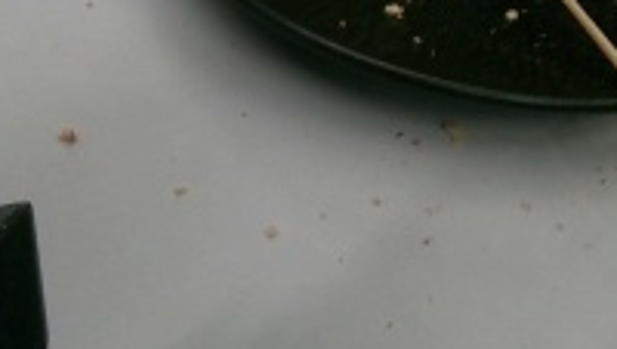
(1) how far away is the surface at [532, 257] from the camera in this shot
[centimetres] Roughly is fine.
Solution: 16 cm.
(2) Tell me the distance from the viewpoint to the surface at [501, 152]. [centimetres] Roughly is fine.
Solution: 18 cm.
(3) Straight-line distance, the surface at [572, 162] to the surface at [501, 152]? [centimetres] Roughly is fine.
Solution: 2 cm.
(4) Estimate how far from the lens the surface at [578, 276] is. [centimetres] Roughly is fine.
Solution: 16 cm.
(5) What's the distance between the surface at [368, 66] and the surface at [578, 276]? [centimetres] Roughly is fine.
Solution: 7 cm.
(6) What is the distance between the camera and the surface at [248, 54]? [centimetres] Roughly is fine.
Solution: 19 cm.
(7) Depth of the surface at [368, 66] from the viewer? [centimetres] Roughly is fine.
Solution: 16 cm.
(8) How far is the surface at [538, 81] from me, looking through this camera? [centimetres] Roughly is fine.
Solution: 16 cm.
